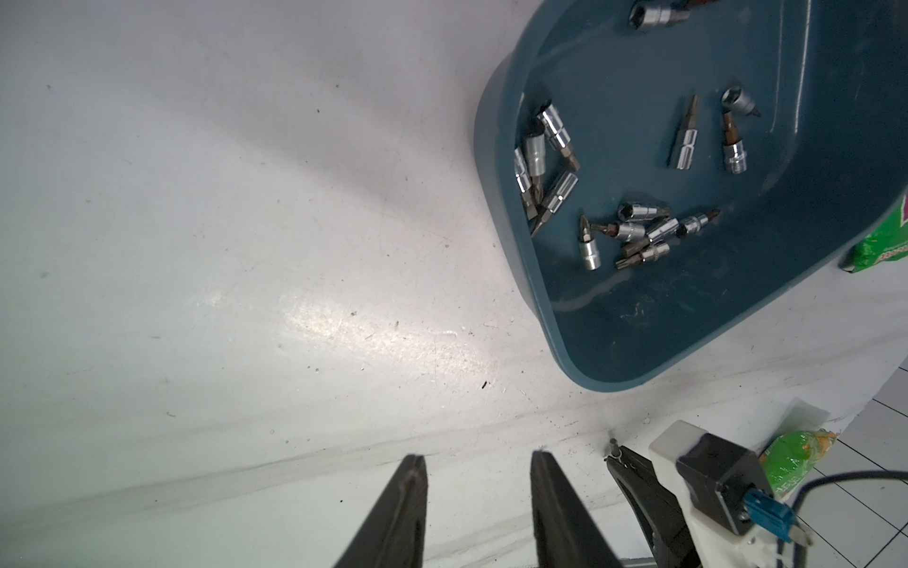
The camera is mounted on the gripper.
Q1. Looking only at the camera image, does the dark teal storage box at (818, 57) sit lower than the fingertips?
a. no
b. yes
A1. a

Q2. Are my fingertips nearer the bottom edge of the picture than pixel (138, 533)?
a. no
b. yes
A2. a

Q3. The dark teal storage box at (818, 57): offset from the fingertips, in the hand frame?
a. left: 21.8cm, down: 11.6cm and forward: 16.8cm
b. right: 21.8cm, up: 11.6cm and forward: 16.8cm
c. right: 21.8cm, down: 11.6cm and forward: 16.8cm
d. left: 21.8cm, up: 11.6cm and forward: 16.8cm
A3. b

